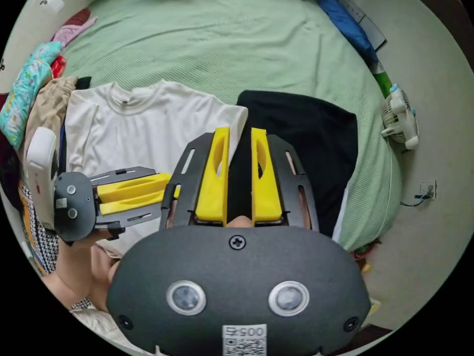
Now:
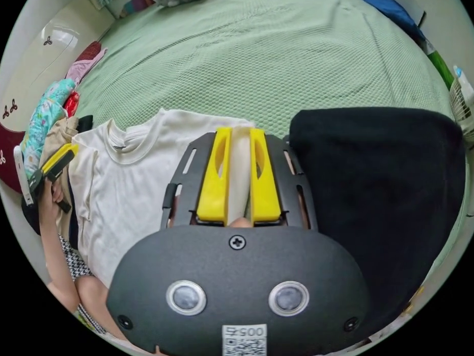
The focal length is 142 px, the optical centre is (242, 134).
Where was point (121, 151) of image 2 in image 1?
[126, 104]
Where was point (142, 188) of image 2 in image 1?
[143, 130]
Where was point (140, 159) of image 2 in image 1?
[143, 110]
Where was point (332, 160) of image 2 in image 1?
[253, 109]
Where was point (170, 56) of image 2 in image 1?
[166, 42]
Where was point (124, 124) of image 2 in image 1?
[127, 86]
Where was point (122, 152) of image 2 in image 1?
[126, 105]
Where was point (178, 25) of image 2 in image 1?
[172, 14]
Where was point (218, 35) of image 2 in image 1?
[204, 33]
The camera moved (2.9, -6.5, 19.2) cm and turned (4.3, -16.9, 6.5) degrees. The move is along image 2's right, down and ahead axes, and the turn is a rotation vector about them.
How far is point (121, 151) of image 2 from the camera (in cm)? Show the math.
Match in image 1: (126, 104)
Lens distortion: too large to triangulate
Estimated depth ≈ 26.0 cm
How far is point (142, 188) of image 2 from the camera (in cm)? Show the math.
Match in image 1: (143, 130)
Lens distortion: too large to triangulate
Estimated depth ≈ 23.1 cm
